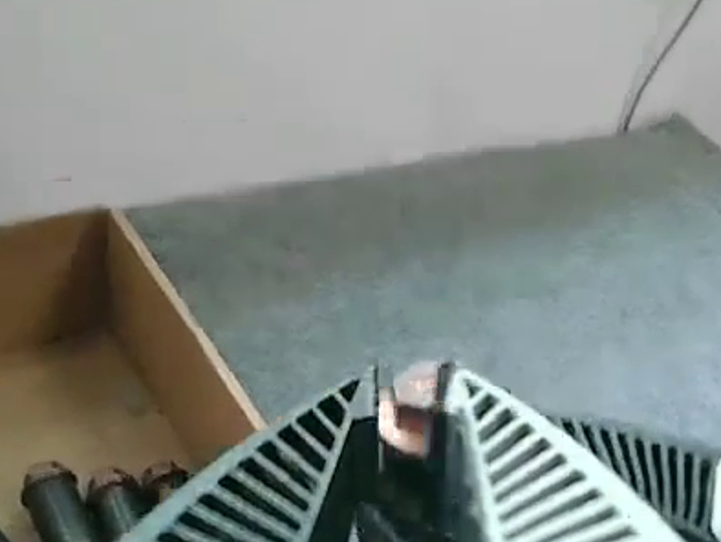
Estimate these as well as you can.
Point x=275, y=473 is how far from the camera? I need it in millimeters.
105 mm

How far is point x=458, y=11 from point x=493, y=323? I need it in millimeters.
220 mm

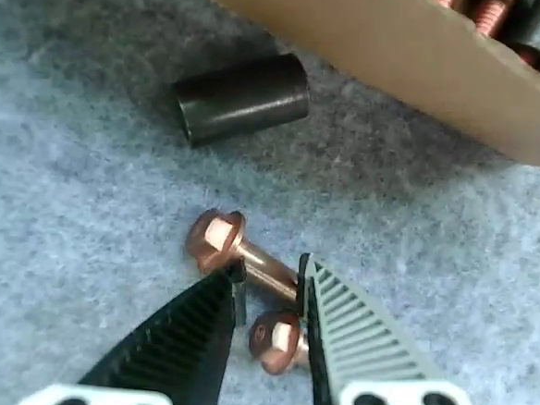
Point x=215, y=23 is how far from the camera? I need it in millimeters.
114 mm

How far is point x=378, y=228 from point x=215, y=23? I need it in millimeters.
81 mm

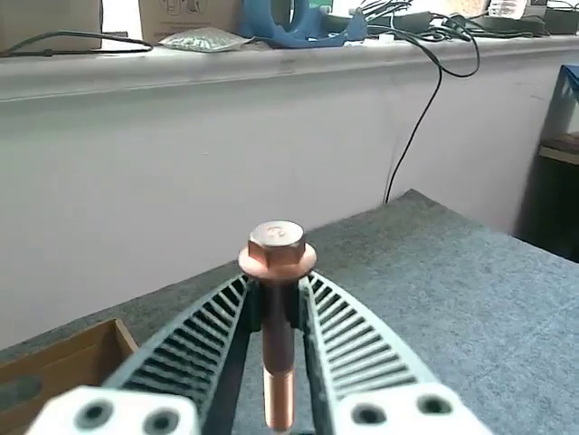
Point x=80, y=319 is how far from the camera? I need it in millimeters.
444 mm

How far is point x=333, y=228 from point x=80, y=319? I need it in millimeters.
365 mm

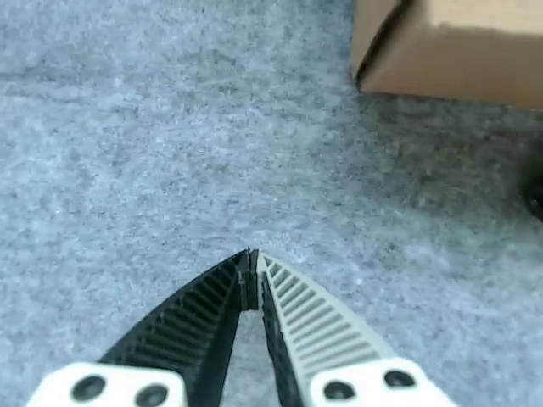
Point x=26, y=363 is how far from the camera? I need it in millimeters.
135 mm

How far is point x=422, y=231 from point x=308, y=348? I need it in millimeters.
65 mm

